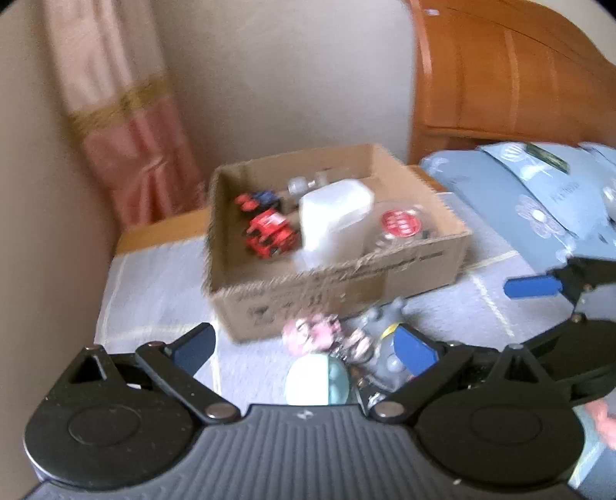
Between the wooden headboard @ column 501, row 77 and the spot at column 95, row 132, the one closer to the camera is the spot at column 95, row 132.
Between the pink curtain @ column 131, row 127 and the pink round trinket @ column 312, row 333, the nearer to the camera turns out to be the pink round trinket.
The range from the camera to the cardboard box @ column 347, row 277 is 0.236 m.
Measured from the camera, the blue flowered cover @ column 541, row 197 is 0.554 m away.
